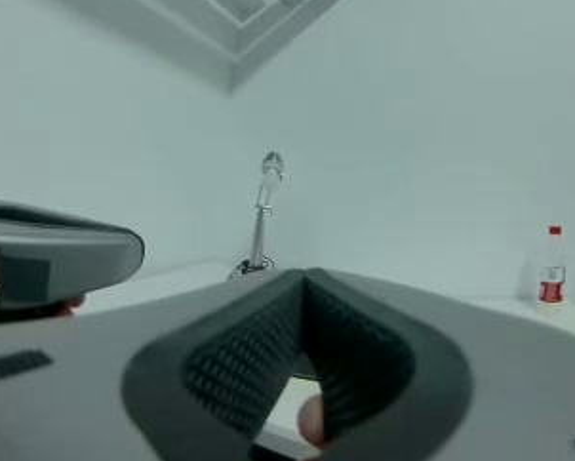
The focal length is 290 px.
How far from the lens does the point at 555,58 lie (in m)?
0.58

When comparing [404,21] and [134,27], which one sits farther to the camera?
[404,21]

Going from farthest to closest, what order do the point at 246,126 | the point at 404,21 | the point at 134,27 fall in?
1. the point at 246,126
2. the point at 404,21
3. the point at 134,27

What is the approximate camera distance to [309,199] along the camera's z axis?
39.54 inches

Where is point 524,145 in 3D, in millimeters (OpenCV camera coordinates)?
(706, -197, 682)

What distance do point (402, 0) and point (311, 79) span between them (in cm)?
46.4

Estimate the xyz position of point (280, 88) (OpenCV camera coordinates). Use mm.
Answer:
(-29, -542, 1016)

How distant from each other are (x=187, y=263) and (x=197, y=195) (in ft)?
0.84

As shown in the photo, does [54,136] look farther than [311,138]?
No

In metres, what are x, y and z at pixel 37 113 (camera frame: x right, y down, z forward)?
(-0.623, -0.232, 0.540)

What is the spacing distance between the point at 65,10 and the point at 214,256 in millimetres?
988

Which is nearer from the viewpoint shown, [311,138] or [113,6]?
[113,6]

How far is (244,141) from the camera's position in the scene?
1107 mm

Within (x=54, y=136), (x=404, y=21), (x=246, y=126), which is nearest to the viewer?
(x=54, y=136)

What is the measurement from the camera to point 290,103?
1.00m

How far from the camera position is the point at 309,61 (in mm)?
950

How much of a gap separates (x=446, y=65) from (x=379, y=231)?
0.58 metres

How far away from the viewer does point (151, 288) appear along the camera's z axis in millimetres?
819

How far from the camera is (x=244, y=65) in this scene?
1082mm

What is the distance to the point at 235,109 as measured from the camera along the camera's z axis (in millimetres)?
1119

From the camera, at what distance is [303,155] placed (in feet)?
3.28

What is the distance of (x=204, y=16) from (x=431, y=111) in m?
0.95

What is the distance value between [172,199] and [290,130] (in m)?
0.49
